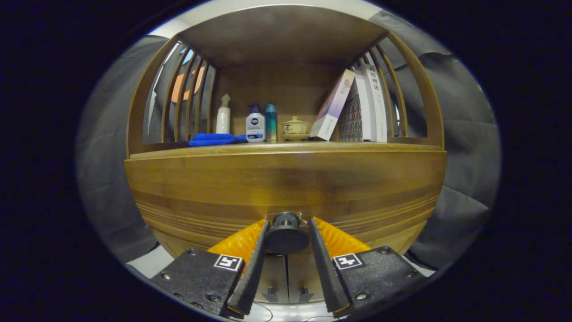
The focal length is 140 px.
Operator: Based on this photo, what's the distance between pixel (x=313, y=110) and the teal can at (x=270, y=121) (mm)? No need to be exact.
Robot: 155 millimeters
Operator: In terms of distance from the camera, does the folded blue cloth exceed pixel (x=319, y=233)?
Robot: yes
